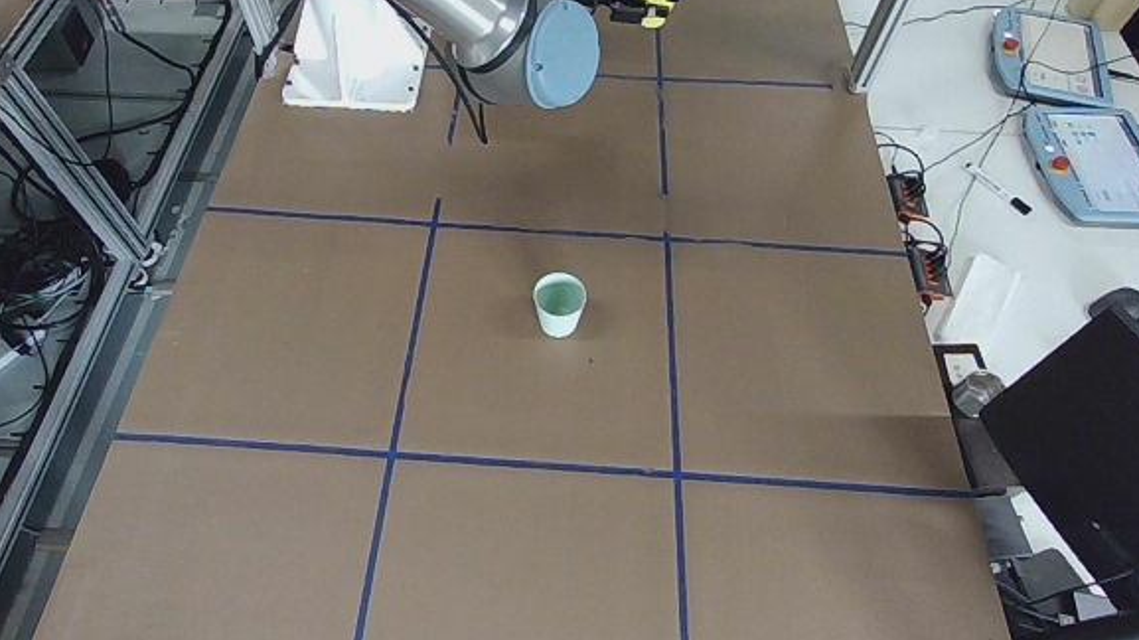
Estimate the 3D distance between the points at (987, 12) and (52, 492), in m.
2.566
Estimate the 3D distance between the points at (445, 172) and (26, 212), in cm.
155.0
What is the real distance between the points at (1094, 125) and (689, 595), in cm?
132.9
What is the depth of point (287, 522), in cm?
97.0
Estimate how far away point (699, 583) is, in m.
0.928
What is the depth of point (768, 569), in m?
0.935
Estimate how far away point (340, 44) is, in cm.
134.7
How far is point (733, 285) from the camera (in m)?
1.186
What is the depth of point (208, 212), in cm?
125.8
